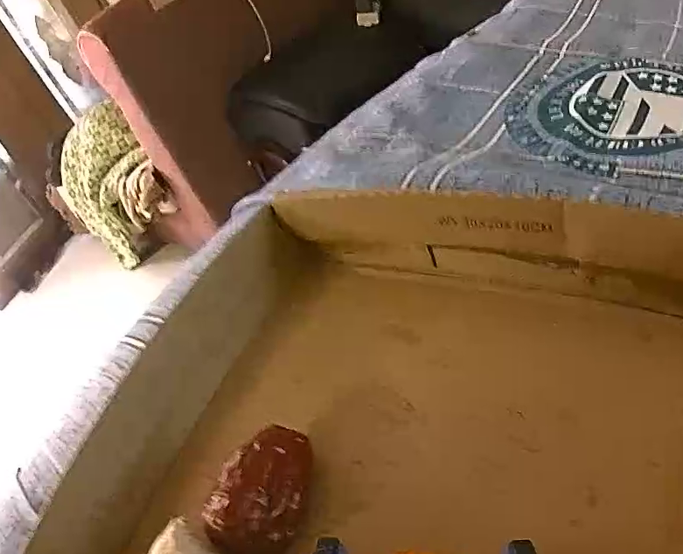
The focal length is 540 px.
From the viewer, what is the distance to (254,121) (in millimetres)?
1371

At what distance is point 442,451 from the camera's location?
153mm

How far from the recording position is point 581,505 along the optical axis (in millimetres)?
124

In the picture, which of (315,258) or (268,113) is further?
(268,113)

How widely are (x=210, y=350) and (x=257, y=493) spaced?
8.3 cm

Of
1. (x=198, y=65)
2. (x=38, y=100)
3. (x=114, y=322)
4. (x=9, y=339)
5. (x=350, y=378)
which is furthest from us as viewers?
(x=38, y=100)

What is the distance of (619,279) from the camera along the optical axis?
159 millimetres

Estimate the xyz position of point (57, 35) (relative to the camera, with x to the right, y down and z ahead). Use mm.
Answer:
(-1695, -1536, 2659)

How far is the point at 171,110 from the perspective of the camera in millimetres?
1318

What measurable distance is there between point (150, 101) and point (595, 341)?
1.343 meters

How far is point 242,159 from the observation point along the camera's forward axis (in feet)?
4.927

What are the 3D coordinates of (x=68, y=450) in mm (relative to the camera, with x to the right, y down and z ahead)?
(-133, 73, 224)

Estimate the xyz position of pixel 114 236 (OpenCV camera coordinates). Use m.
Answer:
(-0.896, -0.201, 2.004)

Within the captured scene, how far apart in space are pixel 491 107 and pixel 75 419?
0.283 metres

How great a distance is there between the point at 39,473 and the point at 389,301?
188 millimetres

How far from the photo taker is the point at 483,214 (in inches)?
7.13

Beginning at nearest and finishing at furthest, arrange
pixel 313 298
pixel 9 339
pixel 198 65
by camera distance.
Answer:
1. pixel 313 298
2. pixel 198 65
3. pixel 9 339

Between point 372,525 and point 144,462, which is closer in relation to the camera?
point 372,525

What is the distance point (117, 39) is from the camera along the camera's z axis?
1152 millimetres

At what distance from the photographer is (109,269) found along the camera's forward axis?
228.8 cm

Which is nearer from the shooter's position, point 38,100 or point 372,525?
point 372,525

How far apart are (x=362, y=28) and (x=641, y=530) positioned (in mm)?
1479

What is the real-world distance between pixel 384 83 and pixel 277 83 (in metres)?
0.263
